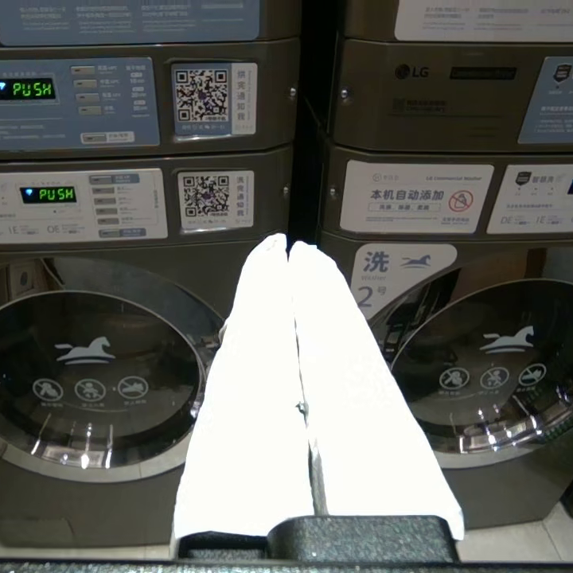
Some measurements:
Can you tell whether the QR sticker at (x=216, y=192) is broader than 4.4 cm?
yes
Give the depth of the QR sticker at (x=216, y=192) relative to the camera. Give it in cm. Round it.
70
